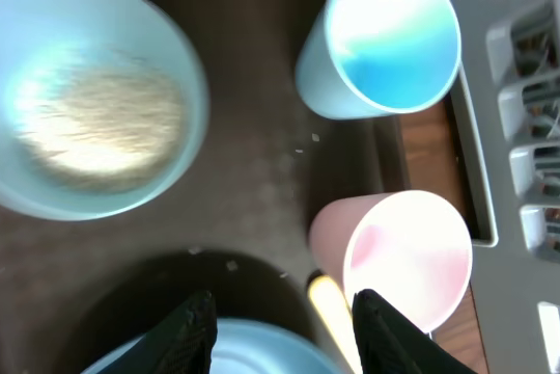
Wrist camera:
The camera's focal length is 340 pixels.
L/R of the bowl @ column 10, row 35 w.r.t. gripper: left
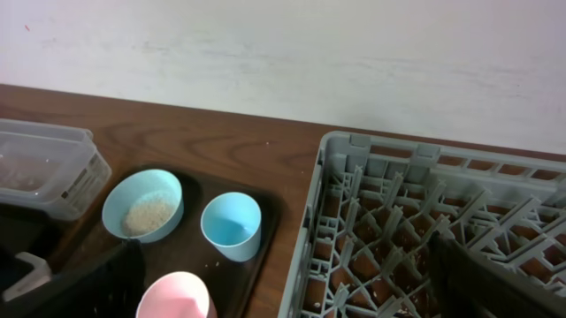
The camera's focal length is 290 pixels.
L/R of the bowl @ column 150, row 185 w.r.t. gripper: left
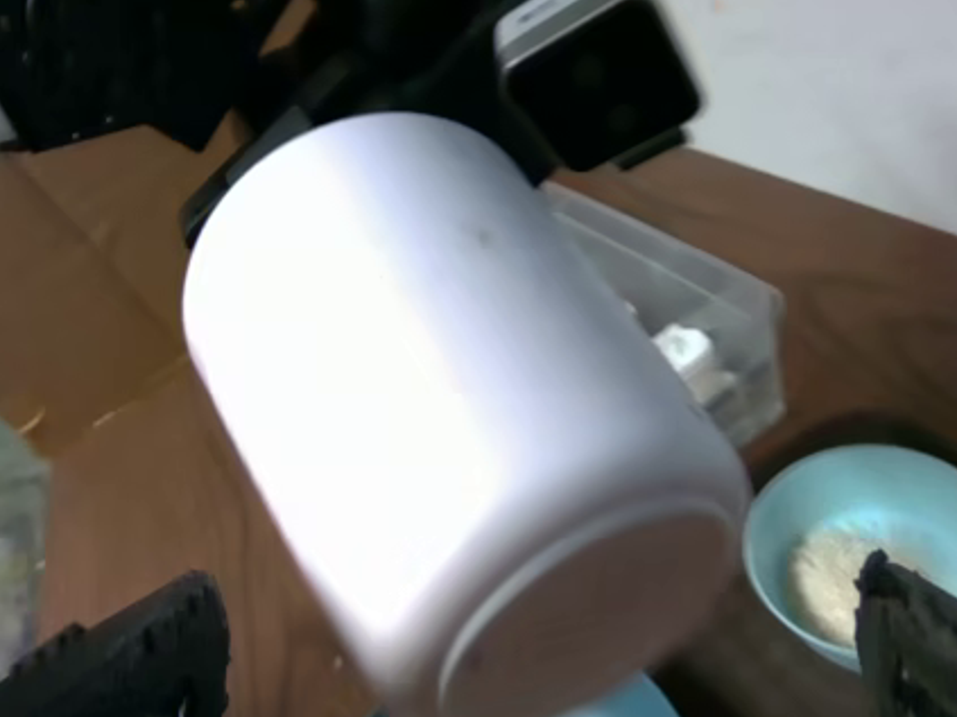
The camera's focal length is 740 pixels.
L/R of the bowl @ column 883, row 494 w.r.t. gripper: right
